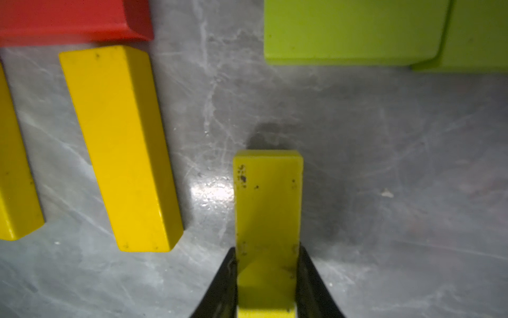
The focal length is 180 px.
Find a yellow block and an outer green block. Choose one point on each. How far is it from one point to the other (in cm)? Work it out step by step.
Yellow block: at (108, 74), depth: about 7.1 cm
Outer green block: at (367, 32), depth: about 6.0 cm
Offset in the image plane: about 9.7 cm
Depth offset = 7.1 - 6.0 = 1.1 cm
Straight-line distance = sqrt(offset in the image plane^2 + depth offset^2) = sqrt(9.7^2 + 1.1^2) = 9.8 cm
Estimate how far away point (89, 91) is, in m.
0.074
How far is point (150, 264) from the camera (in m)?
0.114
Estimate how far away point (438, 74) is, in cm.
7.5
